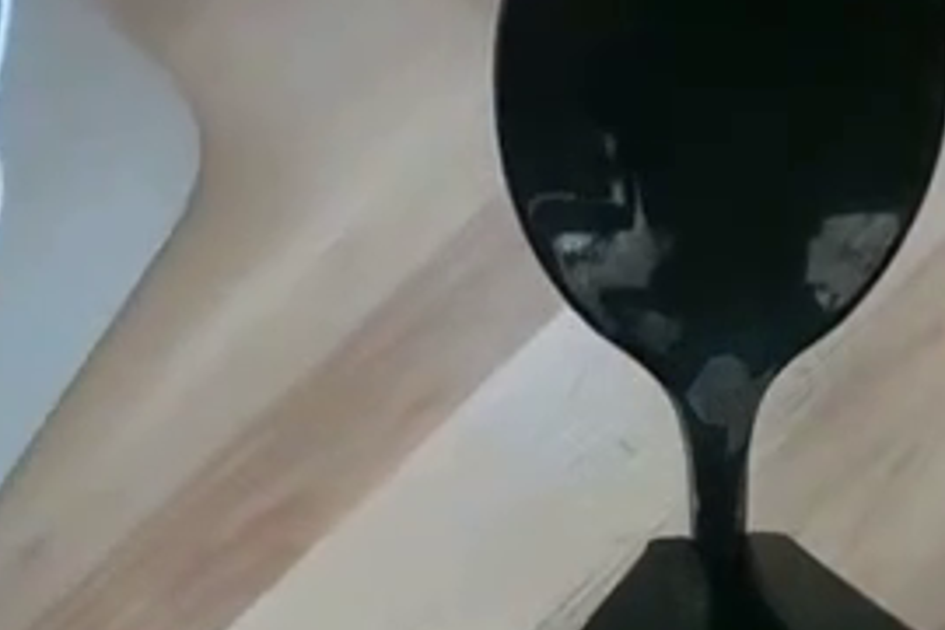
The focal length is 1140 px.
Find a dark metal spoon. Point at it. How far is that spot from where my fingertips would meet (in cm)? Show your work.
Where the fingertips would meet: pixel (732, 591), depth ≈ 11.0 cm
Dark metal spoon: pixel (726, 33), depth ≈ 9.4 cm
Forward = object depth - fingertip depth = 9.4 - 11.0 = -1.6 cm
Right of the fingertips ≈ -0.2 cm
Down from the fingertips ≈ -4.9 cm
Total distance = sqrt(forward^2 + right^2 + down^2) = sqrt((-1.6)^2 + (-0.2)^2 + (-4.9)^2) = 5.2 cm
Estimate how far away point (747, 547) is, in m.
0.104
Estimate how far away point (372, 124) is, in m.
0.241
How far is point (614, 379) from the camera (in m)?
0.234
